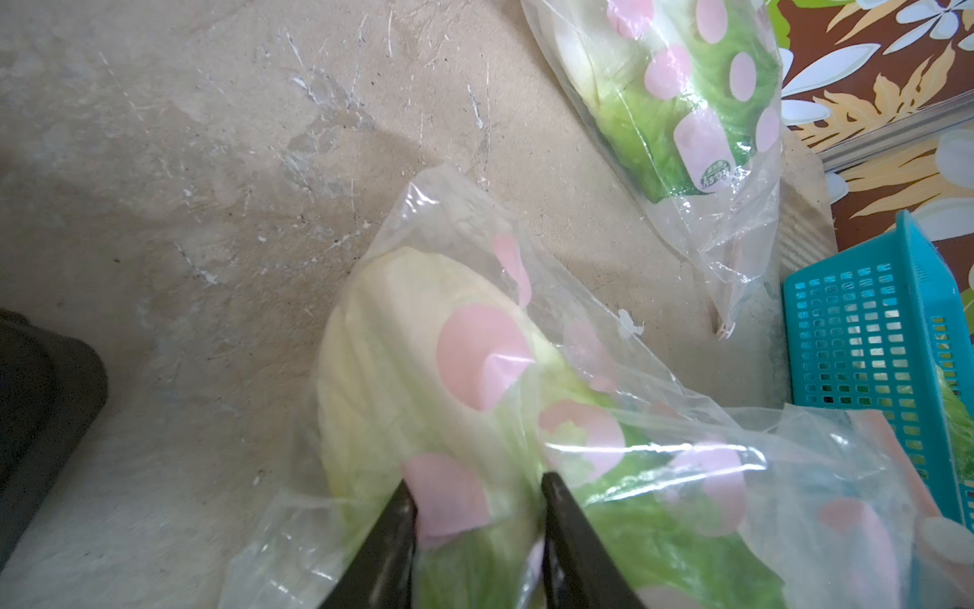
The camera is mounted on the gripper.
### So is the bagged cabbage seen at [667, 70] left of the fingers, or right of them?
right

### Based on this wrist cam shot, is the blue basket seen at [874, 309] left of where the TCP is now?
No

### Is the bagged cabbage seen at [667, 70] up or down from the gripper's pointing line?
up

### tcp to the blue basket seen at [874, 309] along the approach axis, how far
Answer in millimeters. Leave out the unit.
219

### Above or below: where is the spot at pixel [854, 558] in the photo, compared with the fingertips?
Below

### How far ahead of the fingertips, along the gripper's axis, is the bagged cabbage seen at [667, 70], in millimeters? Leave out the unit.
169

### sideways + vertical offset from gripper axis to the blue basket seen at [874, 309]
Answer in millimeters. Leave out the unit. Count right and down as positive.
366, 63

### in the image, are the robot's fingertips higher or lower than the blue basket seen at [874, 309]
Lower

